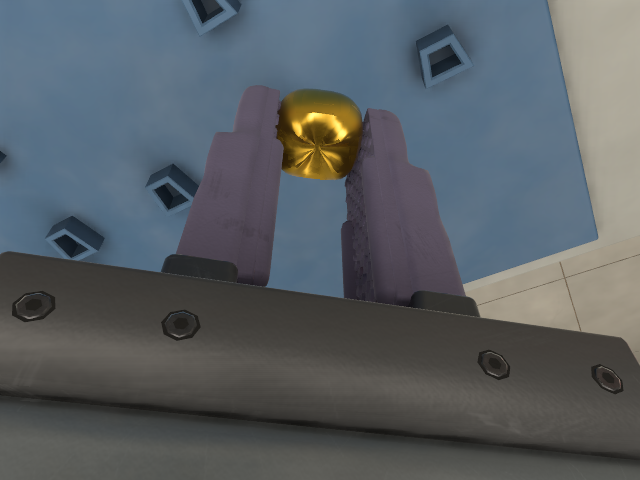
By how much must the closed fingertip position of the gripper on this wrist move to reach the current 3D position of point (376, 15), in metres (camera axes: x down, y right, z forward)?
(-0.069, 0.027, 0.065)

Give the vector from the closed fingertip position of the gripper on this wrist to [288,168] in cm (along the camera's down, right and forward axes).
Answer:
(1.1, -0.8, -1.0)

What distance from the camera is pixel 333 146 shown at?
138 mm

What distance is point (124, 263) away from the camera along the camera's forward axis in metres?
0.323

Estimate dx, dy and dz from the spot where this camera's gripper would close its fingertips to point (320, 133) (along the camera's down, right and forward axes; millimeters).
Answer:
(2, 2, -14)

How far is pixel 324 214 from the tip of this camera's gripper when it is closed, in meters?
0.144

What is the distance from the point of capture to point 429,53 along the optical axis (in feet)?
0.702

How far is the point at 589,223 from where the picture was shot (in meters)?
0.297

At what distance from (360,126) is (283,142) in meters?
0.023

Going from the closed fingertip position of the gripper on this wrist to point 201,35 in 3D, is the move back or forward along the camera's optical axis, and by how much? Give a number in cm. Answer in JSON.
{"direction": "forward", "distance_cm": 5.9}

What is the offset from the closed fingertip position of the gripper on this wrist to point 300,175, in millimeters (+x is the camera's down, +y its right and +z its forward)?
(12, -4, -5)

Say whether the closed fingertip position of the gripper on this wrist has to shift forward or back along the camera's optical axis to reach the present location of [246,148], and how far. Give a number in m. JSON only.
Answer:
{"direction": "back", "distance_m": 0.039}

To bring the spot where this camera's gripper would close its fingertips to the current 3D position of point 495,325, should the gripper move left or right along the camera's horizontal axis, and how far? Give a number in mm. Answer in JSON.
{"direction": "right", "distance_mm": 28}

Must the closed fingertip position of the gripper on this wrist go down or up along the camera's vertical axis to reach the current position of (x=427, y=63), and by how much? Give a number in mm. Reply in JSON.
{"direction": "up", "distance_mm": 48}

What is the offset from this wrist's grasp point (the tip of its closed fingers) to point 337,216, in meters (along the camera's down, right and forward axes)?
(0.017, 0.012, 0.144)

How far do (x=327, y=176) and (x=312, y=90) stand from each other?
0.025 meters

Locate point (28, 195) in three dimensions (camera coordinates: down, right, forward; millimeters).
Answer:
(-27, -174, 285)

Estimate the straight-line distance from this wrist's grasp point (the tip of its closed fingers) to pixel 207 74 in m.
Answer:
0.111

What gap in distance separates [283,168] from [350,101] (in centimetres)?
2.8

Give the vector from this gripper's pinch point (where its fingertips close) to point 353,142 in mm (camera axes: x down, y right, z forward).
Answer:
(4, 11, -13)
